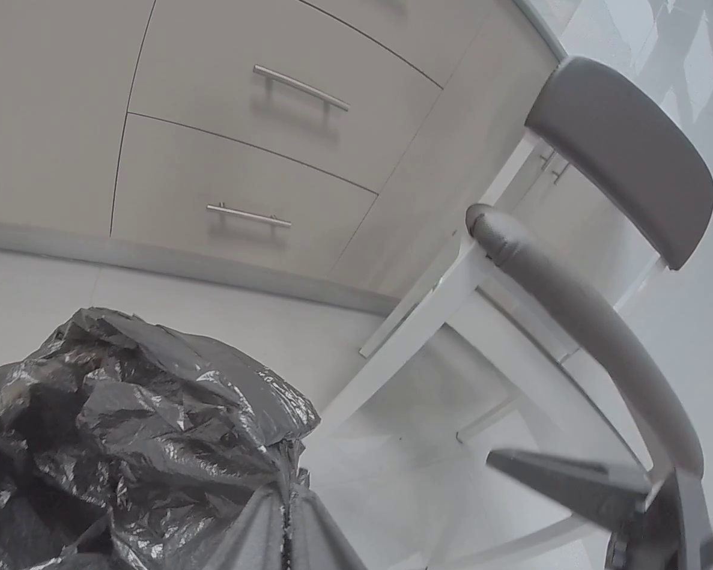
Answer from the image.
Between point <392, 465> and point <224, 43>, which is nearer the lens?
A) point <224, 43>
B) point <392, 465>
A
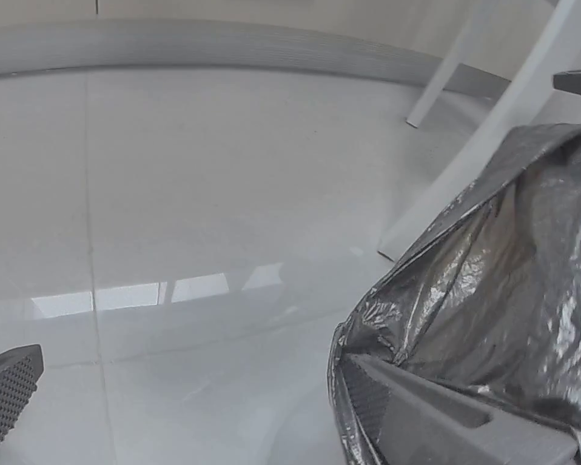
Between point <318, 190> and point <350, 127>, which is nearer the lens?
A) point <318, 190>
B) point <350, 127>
A
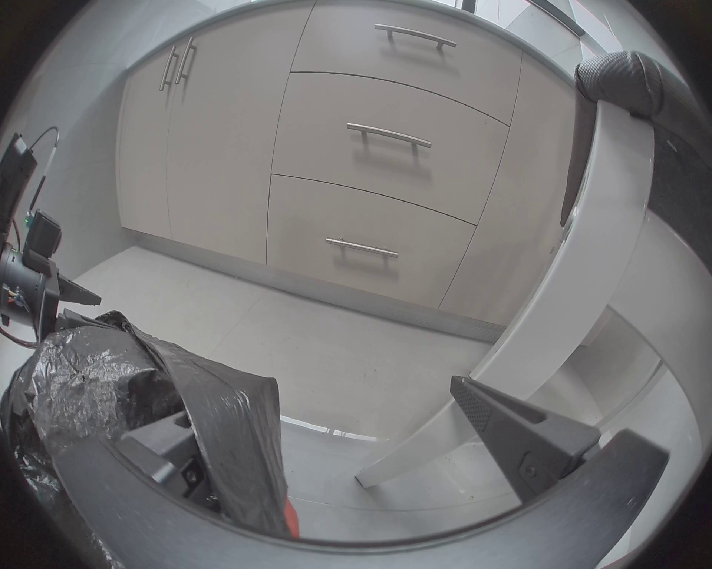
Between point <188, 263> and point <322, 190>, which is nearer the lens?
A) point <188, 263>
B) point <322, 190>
B
